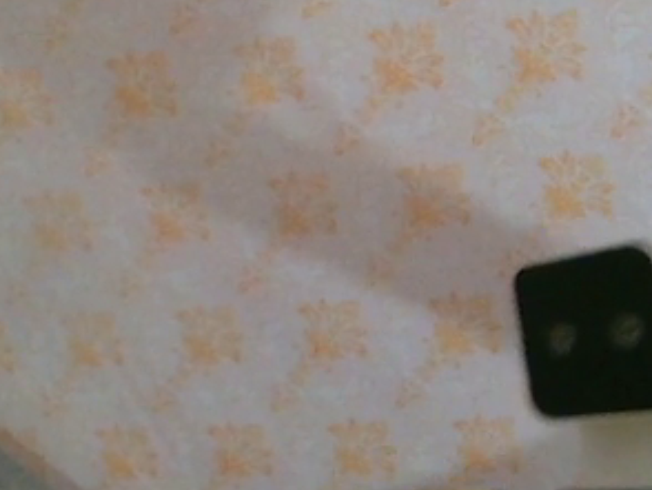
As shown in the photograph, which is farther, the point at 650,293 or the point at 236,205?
the point at 236,205

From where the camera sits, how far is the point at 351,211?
2.069ft

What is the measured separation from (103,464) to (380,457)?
22.7 centimetres

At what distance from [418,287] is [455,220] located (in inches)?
2.17

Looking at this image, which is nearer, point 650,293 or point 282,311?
point 650,293

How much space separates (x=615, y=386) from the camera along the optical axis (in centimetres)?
21.0

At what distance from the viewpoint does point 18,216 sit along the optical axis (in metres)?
0.685

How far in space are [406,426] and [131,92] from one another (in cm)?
32.0

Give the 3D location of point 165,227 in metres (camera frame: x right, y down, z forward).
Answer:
(-0.120, -0.013, 0.662)

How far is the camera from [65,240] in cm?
68.0

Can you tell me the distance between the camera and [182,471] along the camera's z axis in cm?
68.6

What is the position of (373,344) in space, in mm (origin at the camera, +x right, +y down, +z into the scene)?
(35, 74, 641)

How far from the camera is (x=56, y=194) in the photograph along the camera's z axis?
676 mm

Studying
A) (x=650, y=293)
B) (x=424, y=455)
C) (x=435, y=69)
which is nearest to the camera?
(x=650, y=293)

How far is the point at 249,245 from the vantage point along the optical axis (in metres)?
0.650

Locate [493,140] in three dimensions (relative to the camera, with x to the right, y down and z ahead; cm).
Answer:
(11.5, -7.1, 60.2)

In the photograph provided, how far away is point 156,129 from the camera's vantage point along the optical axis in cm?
65.2

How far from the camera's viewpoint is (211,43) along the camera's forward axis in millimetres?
634

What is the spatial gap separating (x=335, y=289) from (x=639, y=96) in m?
0.248

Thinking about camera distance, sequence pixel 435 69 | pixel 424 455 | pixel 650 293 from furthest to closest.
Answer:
pixel 424 455 > pixel 435 69 > pixel 650 293

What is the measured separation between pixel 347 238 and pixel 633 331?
0.431 m

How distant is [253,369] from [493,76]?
0.276m

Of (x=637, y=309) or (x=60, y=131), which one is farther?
(x=60, y=131)
